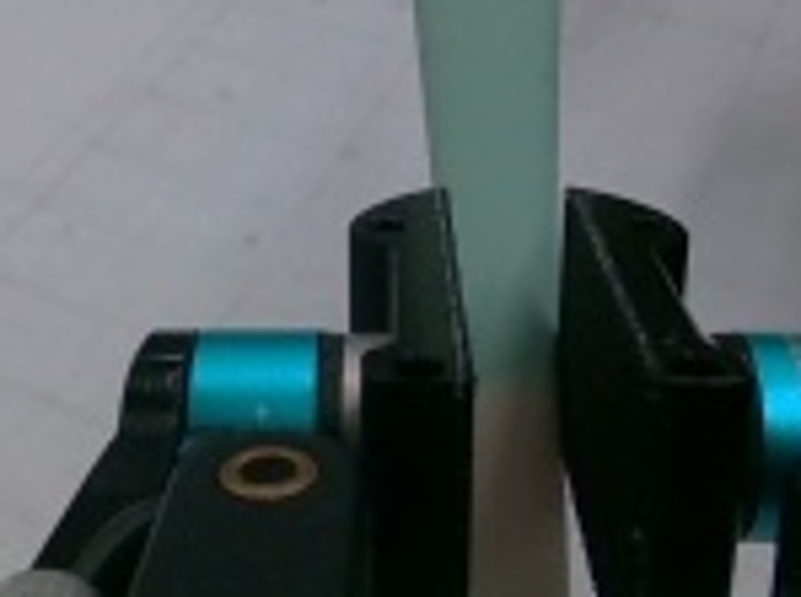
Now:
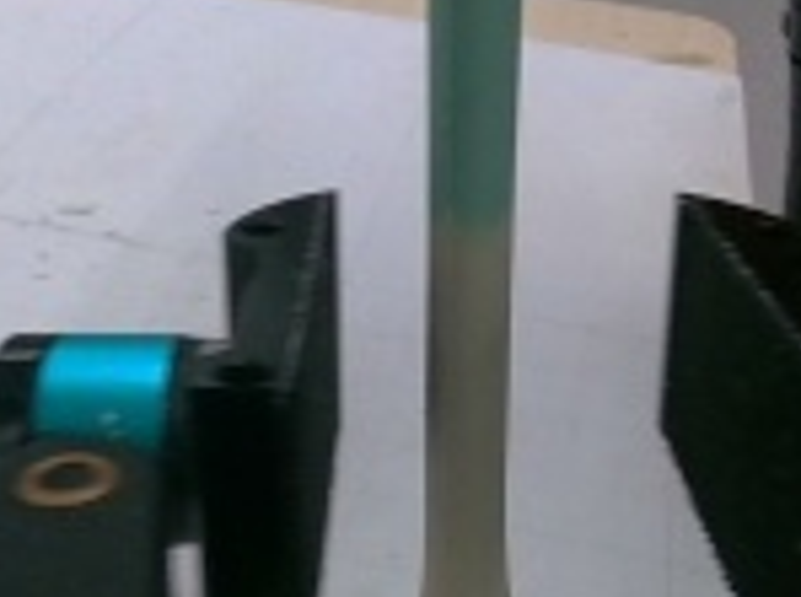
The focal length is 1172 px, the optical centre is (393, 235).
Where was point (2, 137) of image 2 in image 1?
out of view
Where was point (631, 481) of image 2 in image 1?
out of view
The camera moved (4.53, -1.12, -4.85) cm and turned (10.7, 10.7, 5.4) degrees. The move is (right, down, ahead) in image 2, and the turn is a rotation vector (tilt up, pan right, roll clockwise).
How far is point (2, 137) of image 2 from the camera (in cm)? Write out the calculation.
In image 1: out of view, so can't triangulate
Depth ≈ 39.4 cm
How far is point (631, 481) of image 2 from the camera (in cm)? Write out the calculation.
In image 1: out of view, so can't triangulate
Depth ≈ 28.2 cm
